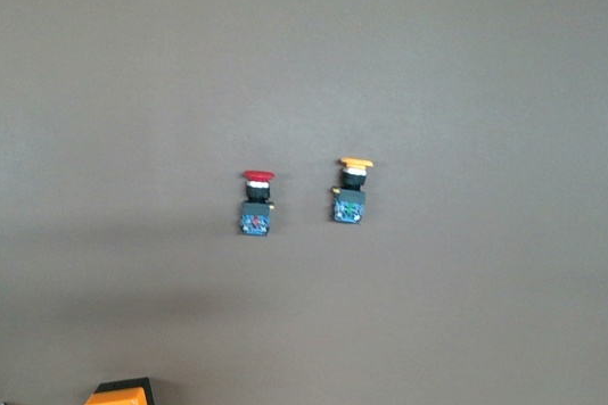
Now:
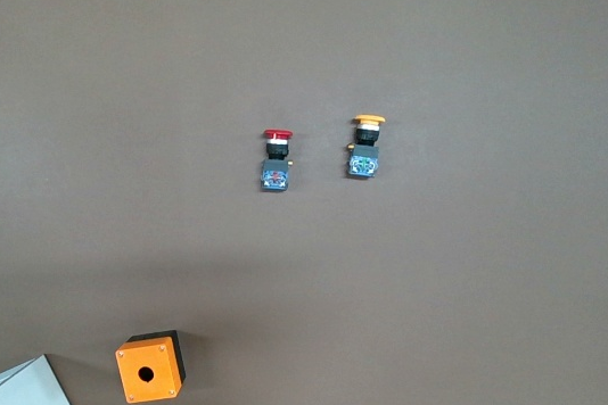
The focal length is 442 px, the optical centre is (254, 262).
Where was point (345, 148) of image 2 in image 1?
[330, 190]
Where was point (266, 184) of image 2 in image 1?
[246, 229]
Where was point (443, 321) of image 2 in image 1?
[426, 367]
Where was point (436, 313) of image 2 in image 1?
[420, 360]
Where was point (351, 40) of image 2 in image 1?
[338, 76]
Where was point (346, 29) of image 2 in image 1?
[334, 64]
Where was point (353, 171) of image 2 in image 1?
[338, 217]
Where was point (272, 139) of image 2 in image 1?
[252, 181]
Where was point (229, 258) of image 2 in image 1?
[205, 303]
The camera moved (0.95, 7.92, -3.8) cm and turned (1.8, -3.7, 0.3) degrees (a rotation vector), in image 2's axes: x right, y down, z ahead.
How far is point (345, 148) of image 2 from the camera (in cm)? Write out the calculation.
Same point in image 1: (330, 190)
Lens distortion: small
Without the rotation = (330, 190) rotated by (-1.8, 3.7, -0.3) degrees = (359, 203)
Disparity in y = 203 - 148 = 55 px
Pixels from centre = 203 - 262 = -59 px
Depth = (focal length * move down - pixels from centre * move ahead) / disparity = (442 * 7.92 - (-59) * (-3.8)) / 55 = (3500.64 - 224.2) / 55 = 3276.44 / 55 = 59.6 cm
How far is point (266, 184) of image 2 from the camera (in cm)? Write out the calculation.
Same point in image 1: (246, 229)
Lens distortion: small
Without the rotation = (246, 229) rotated by (-1.8, 3.7, -0.3) degrees = (274, 243)
Disparity in y = 243 - 184 = 59 px
Pixels from centre = 243 - 262 = -19 px
Depth = (focal length * move down - pixels from centre * move ahead) / disparity = (442 * 7.92 - (-19) * (-3.8)) / 59 = (3500.64 - 72.2) / 59 = 3428.44 / 59 = 58.1 cm
